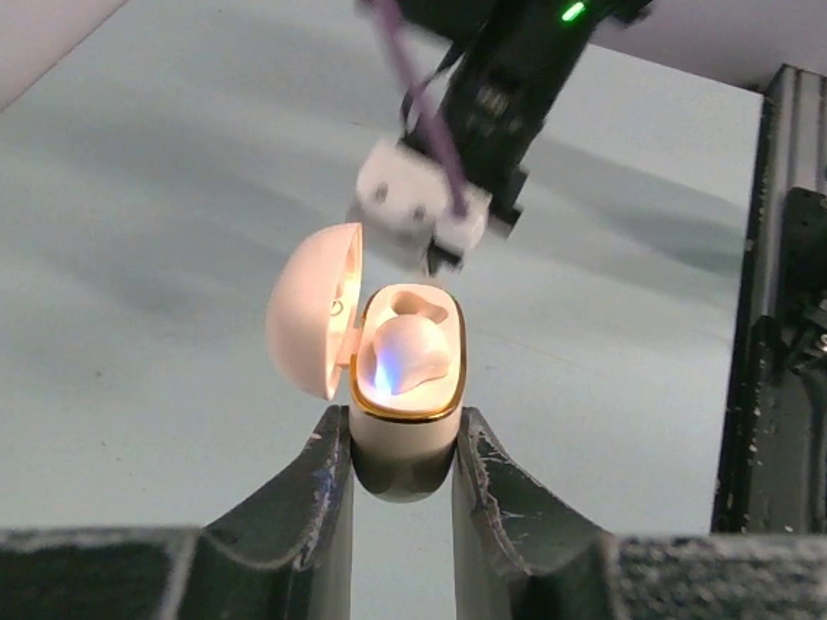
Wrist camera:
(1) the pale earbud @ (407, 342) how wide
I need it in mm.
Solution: 14 millimetres
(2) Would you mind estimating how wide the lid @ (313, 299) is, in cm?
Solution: 1.7 centimetres
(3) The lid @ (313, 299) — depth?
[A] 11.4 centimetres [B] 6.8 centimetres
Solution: A
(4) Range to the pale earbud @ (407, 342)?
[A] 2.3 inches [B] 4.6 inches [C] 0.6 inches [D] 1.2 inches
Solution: B
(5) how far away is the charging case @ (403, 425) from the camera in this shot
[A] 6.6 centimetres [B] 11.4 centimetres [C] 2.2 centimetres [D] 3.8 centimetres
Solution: B
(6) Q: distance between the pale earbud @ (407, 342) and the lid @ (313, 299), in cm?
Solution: 1.9 centimetres
